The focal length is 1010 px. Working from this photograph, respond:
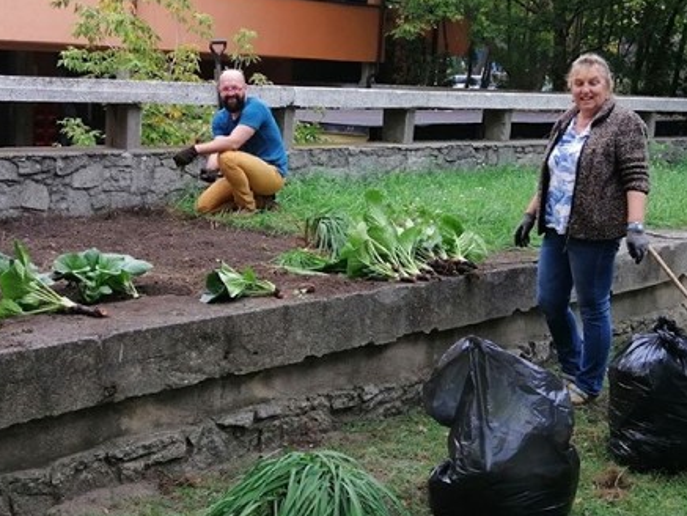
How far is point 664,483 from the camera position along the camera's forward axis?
178 inches

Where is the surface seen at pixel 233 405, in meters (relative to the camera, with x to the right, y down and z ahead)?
(-0.49, 0.66, 4.57)

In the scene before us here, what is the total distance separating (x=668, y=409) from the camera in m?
4.47

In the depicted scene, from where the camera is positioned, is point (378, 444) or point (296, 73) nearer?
point (378, 444)

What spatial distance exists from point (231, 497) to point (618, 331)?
13.6ft

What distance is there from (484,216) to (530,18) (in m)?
9.33

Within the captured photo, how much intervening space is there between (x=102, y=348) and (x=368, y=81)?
53.3ft

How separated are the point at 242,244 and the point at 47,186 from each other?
1492 millimetres

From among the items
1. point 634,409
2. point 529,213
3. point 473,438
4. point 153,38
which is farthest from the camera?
point 153,38

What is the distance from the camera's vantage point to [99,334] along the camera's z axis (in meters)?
3.98

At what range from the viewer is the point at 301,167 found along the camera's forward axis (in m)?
8.42

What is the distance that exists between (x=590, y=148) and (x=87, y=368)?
8.58ft

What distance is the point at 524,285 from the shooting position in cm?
590

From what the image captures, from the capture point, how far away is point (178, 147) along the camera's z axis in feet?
24.9

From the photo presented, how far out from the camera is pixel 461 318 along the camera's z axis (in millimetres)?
5548

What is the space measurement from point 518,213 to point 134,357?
13.4ft

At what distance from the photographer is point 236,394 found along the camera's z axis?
457 centimetres

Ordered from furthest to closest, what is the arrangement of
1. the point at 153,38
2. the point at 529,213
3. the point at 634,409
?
the point at 153,38, the point at 529,213, the point at 634,409

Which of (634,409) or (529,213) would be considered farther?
(529,213)

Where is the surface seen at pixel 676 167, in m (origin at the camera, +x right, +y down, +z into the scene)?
(4.07, -1.11, 12.38)

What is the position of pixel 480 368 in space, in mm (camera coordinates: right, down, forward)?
(527, 425, 3936)

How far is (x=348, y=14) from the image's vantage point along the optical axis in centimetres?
1876
